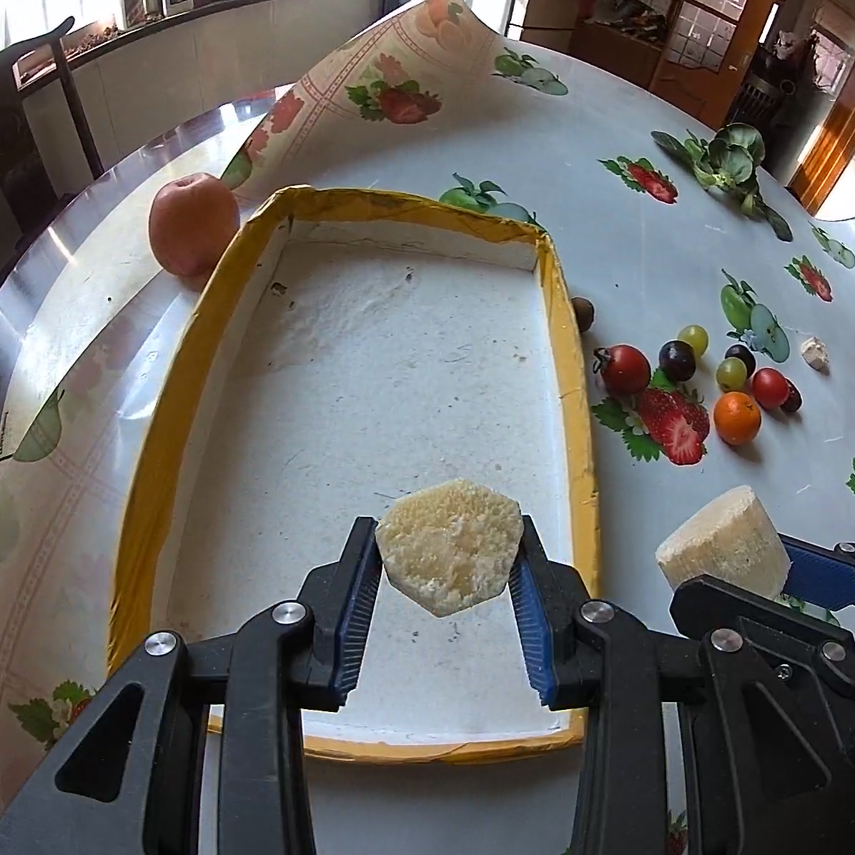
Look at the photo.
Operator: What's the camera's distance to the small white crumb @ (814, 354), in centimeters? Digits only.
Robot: 30
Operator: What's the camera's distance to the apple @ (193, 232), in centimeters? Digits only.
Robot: 23
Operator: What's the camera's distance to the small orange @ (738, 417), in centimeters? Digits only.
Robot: 24
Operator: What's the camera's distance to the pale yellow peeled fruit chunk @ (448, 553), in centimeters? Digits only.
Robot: 10
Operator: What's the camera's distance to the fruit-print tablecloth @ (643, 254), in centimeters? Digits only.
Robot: 32
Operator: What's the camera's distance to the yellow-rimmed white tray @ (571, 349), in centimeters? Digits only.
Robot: 22
